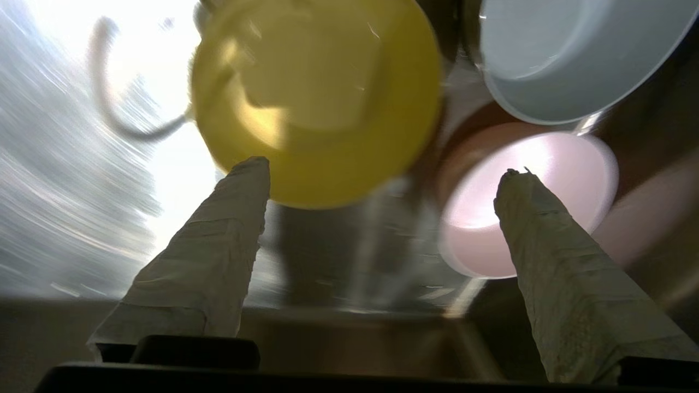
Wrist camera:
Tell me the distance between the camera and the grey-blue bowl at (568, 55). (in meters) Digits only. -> 0.200
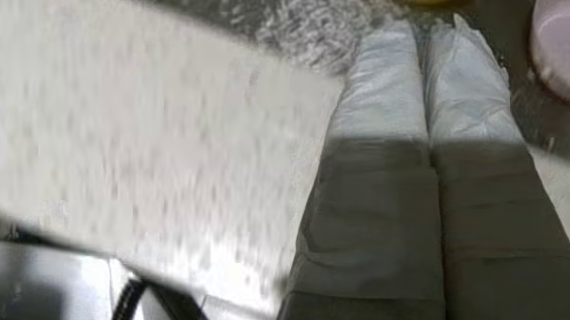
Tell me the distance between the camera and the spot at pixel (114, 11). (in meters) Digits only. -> 0.246
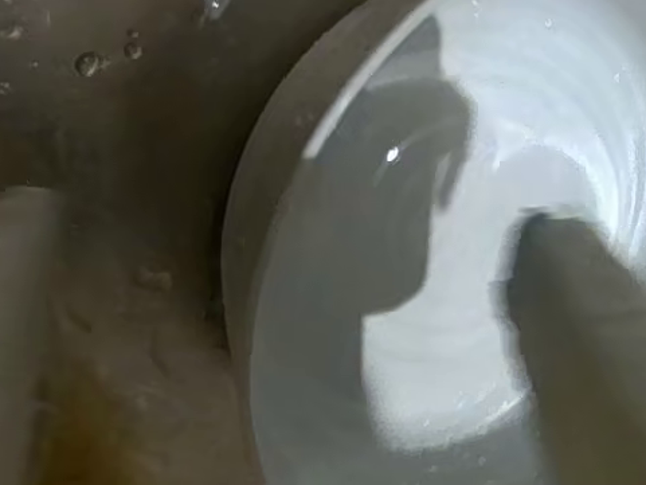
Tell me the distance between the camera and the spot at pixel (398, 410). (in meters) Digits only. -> 0.175
